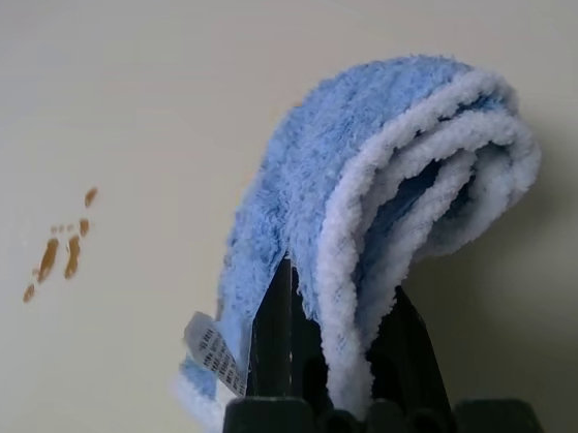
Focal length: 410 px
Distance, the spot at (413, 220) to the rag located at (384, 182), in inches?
0.5
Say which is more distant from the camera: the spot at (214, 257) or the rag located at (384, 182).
spot at (214, 257)
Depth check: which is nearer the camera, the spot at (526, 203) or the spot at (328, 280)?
spot at (328, 280)
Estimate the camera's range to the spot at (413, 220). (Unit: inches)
3.3
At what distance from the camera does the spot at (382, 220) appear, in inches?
3.4
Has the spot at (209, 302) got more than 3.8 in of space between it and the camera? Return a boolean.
True
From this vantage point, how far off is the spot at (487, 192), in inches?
3.6
